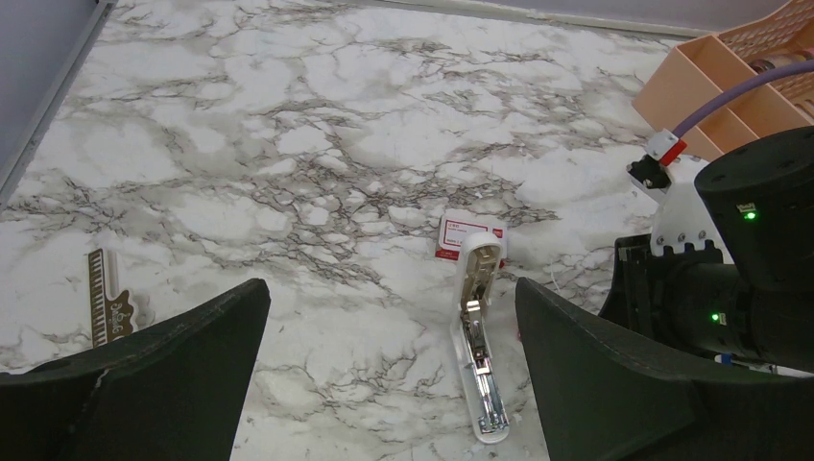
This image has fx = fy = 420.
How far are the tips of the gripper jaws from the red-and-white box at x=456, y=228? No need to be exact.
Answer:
27 centimeters
